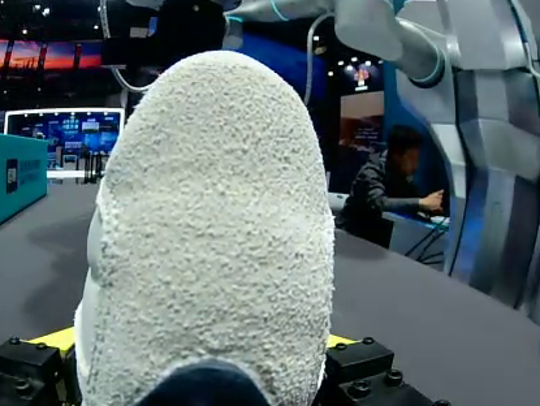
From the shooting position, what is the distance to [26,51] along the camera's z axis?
3.28 metres

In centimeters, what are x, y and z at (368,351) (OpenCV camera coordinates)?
(3.5, 4.6, 7.7)

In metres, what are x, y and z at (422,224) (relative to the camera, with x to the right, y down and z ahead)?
(0.659, 0.071, 1.046)

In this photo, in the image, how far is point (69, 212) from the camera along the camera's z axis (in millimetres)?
387

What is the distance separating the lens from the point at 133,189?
0.06 metres

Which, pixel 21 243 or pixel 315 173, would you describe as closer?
pixel 315 173

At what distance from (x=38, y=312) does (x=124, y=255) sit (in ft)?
0.49

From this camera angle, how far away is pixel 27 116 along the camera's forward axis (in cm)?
362.6

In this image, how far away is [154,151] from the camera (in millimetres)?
58

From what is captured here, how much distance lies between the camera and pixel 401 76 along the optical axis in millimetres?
615

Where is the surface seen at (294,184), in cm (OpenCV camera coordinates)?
(0.6, -0.5, 6.7)

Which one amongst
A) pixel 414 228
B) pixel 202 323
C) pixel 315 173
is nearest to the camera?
pixel 202 323

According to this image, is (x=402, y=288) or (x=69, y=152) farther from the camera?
(x=69, y=152)

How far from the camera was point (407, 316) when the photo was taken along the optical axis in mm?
211

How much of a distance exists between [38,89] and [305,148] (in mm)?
6096

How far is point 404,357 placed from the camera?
15.2 centimetres

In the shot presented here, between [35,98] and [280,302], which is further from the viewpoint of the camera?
[35,98]

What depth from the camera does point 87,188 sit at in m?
0.69

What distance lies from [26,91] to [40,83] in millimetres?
346

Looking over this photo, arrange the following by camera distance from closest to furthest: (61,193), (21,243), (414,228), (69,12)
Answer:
(21,243) → (61,193) → (414,228) → (69,12)

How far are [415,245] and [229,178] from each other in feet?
3.99

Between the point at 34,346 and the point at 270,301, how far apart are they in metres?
0.07

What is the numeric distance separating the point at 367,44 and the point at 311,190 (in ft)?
1.75
